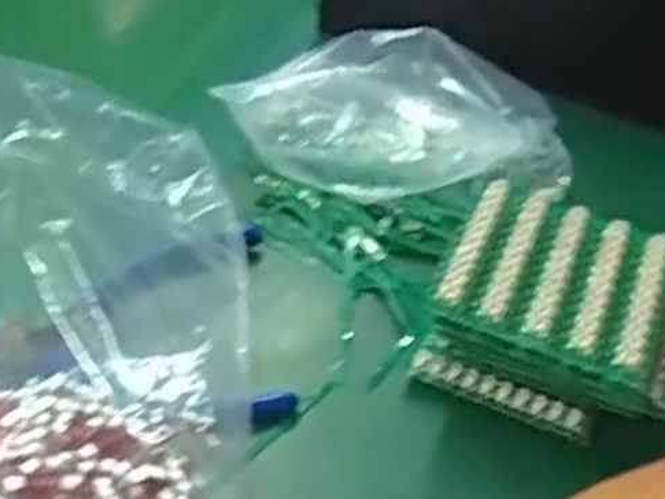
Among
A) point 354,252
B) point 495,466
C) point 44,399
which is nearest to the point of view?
point 44,399

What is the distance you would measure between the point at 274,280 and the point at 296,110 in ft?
0.34

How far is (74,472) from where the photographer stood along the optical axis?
12.56 inches

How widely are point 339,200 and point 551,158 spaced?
0.13 metres

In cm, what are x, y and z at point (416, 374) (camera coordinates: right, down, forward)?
(3.6, 5.4, 40.6)

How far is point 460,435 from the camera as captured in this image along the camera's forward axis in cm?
39.3

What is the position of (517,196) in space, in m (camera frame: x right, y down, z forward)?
(0.081, -0.023, 0.409)

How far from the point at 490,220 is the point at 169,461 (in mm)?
165

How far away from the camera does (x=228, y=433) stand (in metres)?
0.37

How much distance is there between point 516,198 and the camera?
407 millimetres

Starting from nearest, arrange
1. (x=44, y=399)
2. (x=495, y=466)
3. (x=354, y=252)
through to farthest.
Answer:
(x=44, y=399), (x=495, y=466), (x=354, y=252)

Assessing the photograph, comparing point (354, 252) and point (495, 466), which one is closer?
point (495, 466)

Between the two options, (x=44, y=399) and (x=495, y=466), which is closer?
(x=44, y=399)

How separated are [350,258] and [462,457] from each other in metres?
0.12

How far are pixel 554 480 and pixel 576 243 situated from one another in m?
0.10

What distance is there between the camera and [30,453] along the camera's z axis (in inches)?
12.45

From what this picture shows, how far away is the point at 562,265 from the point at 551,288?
1.6 cm

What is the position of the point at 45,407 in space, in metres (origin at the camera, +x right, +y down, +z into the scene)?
(-0.100, 0.055, 0.332)

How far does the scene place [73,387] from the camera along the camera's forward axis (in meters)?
0.35

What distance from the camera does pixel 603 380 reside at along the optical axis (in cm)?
35.8

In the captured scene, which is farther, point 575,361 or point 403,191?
point 403,191

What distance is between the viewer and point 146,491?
328 mm

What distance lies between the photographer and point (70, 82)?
1.157ft
